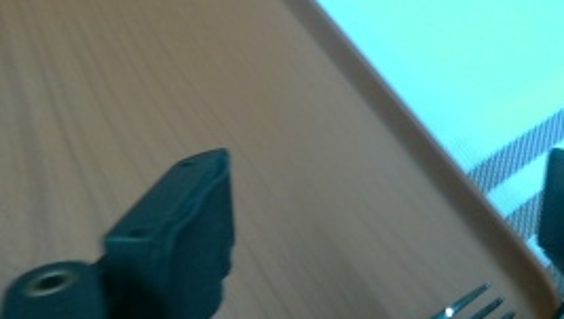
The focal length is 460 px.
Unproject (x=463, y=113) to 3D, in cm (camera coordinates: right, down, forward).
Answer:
(7.9, -2.0, 19.1)

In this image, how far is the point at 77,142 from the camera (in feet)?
0.646

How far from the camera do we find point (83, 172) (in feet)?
0.625

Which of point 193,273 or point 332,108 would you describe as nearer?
point 193,273

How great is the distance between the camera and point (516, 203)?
17.0 cm

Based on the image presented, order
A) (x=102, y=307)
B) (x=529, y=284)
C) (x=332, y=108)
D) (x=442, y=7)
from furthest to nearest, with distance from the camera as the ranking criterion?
(x=442, y=7) > (x=332, y=108) > (x=529, y=284) > (x=102, y=307)

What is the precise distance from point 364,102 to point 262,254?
0.249ft

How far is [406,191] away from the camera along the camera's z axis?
17.4 cm

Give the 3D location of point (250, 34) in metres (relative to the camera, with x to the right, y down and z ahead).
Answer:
(-0.014, -0.058, 0.215)

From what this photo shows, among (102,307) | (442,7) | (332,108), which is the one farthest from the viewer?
(442,7)

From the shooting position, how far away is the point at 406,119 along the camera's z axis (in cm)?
18.0

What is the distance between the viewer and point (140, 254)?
0.068m

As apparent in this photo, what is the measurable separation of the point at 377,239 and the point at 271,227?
0.039 metres

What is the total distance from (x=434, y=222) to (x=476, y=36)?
0.325 feet

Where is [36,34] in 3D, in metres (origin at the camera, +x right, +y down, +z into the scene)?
(-0.110, -0.057, 0.224)

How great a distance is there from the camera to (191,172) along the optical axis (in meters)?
0.088

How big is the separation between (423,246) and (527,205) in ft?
0.150

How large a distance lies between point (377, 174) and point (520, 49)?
0.098 meters

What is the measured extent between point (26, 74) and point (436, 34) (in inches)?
7.26

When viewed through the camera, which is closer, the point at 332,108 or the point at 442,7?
the point at 332,108

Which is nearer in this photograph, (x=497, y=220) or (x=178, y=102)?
(x=497, y=220)

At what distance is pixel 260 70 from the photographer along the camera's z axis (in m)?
0.206

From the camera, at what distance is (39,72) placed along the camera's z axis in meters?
0.214
